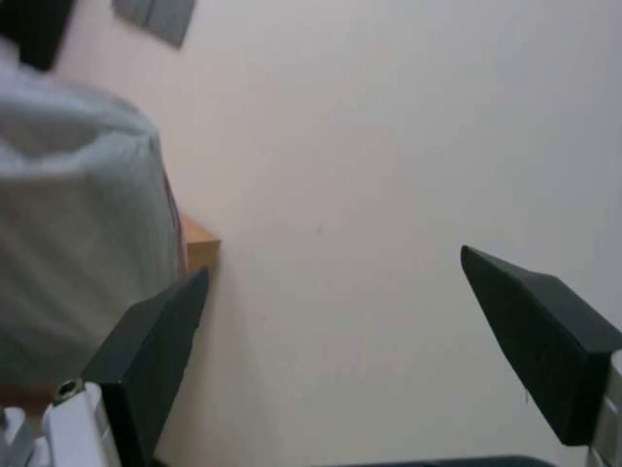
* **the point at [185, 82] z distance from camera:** 0.66 metres
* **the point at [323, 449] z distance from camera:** 0.65 metres
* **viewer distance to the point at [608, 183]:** 0.55 metres
